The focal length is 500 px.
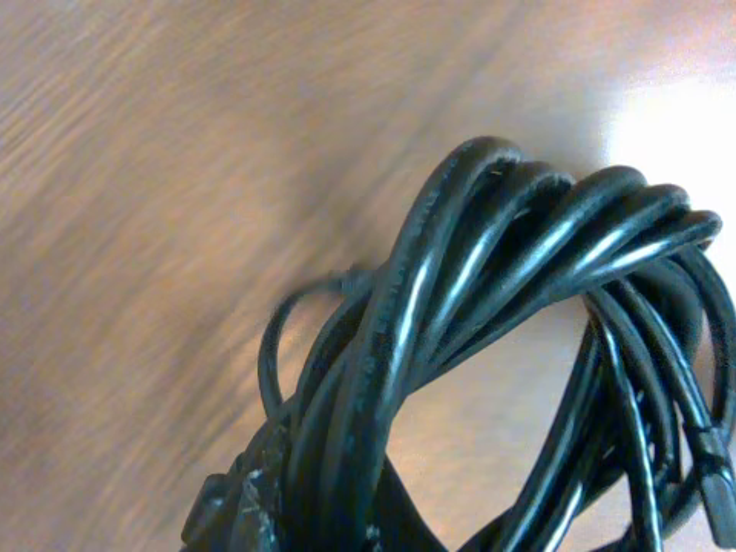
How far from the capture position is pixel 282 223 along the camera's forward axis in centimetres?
26.6

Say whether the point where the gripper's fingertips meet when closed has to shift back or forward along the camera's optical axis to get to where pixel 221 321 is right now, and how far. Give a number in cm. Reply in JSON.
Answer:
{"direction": "forward", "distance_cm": 16.3}

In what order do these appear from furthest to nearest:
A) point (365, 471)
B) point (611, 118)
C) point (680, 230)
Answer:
point (611, 118) → point (680, 230) → point (365, 471)

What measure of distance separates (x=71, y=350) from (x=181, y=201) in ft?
0.318

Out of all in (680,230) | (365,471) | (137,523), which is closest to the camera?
(365,471)

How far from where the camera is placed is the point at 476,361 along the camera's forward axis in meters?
0.271

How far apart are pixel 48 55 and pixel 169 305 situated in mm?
155

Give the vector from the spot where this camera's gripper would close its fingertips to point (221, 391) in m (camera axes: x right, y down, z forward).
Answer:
(-0.068, 0.027, 0.160)

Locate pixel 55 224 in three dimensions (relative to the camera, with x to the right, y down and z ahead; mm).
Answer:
(-167, -28, 253)

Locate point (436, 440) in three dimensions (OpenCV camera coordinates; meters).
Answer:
(0.035, 0.087, 0.265)

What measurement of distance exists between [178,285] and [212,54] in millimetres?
130

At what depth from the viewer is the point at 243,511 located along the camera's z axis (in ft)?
0.202

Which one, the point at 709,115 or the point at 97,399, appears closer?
the point at 97,399

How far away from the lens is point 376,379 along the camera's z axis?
71 millimetres

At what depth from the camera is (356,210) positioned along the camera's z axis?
0.271 m

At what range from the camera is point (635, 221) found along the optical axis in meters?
0.096

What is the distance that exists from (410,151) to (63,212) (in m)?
0.190

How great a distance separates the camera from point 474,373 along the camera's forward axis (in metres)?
0.270

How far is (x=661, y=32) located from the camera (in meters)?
0.300

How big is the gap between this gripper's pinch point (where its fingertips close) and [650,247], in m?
0.074

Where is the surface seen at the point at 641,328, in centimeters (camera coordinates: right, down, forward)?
(6.4, 1.2, 12.1)

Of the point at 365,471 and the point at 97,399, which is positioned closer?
the point at 365,471

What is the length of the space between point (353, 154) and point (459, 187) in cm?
19.8

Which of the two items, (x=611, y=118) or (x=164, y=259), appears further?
(x=611, y=118)

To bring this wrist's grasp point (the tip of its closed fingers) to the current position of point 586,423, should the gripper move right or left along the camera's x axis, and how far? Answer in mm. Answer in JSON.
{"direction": "right", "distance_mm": 64}

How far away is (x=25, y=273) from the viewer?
0.249 meters

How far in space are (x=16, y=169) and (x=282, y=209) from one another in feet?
0.479
